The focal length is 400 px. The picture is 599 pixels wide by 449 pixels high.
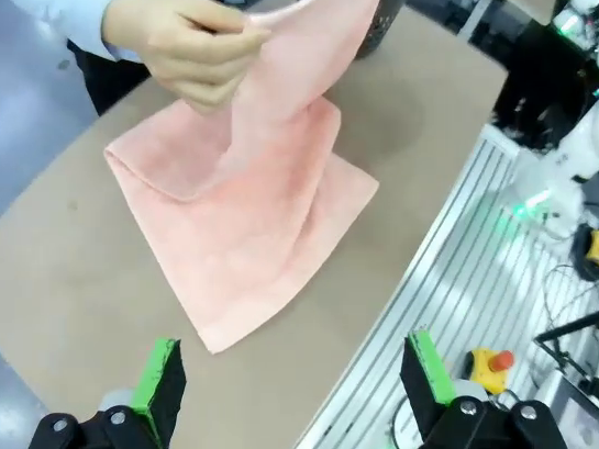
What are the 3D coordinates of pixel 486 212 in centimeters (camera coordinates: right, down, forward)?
(44.9, -3.1, 88.8)

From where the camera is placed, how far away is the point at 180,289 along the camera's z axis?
0.555 metres

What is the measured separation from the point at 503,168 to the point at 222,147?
73.5 centimetres

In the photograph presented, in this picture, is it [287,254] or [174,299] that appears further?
[287,254]

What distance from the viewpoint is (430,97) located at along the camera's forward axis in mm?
810

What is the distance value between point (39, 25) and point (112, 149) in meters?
2.045

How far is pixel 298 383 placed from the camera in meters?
0.529

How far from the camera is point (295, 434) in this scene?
1.632 ft

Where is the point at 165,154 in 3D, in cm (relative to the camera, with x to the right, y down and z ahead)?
(-22.6, -12.0, 64.3)

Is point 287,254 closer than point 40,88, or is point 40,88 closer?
point 287,254

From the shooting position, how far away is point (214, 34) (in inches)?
11.89

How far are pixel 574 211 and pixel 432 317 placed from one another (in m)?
0.477

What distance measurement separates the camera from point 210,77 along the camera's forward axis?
0.307 metres

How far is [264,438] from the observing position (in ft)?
1.601

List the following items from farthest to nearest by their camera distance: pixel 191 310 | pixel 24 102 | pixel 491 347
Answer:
pixel 24 102 > pixel 491 347 > pixel 191 310

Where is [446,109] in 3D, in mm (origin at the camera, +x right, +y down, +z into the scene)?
(319, -251, 802)

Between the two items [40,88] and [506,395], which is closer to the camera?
[506,395]

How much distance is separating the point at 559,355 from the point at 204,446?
31.23 inches

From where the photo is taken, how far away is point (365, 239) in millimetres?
639

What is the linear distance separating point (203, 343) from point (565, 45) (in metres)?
1.878

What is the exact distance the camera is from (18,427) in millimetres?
1087

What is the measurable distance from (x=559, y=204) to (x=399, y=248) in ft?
1.659

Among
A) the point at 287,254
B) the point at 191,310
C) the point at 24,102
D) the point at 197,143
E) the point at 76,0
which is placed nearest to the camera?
the point at 76,0
